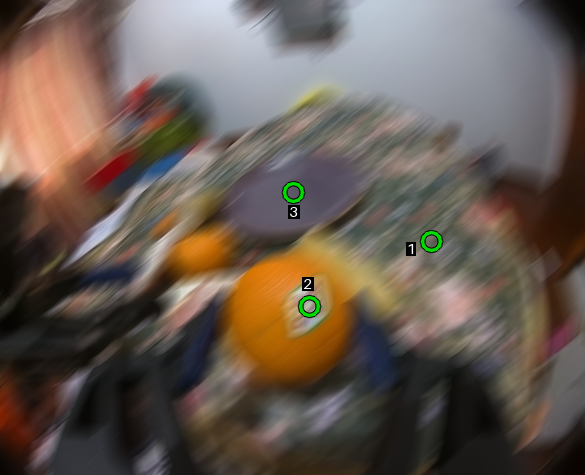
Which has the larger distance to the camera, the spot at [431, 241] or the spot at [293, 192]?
The farther one is the spot at [293, 192].
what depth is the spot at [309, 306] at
Roughly 9.3 centimetres from the viewpoint.
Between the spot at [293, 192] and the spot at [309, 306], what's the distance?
That's roughly 23.5 centimetres.
